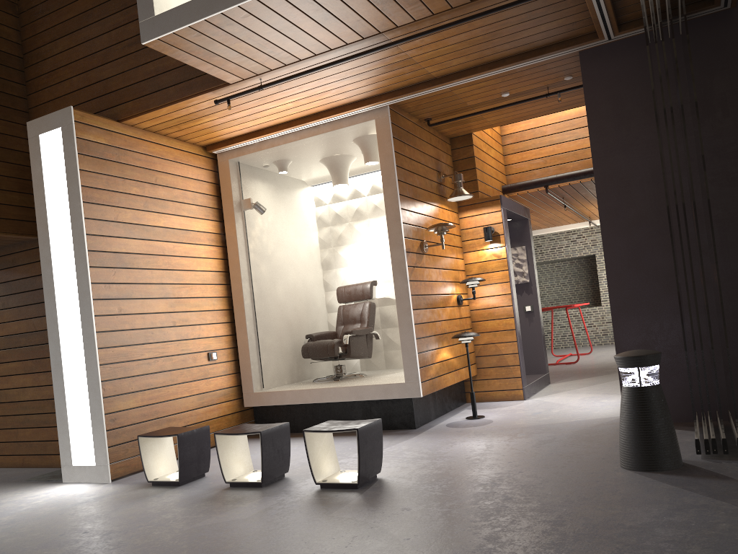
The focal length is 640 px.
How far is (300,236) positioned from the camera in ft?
25.5

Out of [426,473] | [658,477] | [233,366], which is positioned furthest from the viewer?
[233,366]

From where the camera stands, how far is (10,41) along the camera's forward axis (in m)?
6.11

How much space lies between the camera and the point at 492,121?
272 inches

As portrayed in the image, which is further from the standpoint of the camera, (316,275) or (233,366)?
(316,275)

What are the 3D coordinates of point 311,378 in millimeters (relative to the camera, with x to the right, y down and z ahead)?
(-687, 832, 7654)

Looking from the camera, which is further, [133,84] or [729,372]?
[133,84]

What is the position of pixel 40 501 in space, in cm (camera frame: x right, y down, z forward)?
(-244, 143, 475)

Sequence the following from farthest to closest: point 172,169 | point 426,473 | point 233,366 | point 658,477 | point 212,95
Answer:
1. point 233,366
2. point 172,169
3. point 212,95
4. point 426,473
5. point 658,477

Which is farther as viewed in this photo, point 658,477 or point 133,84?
point 133,84

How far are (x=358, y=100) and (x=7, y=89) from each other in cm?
333

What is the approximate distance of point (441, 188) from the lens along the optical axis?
694 cm

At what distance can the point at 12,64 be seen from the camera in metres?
6.10

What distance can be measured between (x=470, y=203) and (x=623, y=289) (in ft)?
8.47

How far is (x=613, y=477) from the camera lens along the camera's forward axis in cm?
368

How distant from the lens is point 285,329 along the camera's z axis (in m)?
7.27

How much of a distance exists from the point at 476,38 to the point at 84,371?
4058mm

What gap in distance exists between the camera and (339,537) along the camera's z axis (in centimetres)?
316

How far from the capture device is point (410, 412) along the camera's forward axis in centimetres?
606

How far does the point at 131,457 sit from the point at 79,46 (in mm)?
3743

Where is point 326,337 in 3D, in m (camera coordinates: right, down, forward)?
(-0.50, 0.34, 7.41)

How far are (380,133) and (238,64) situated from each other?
1.59 metres

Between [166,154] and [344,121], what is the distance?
68.4 inches
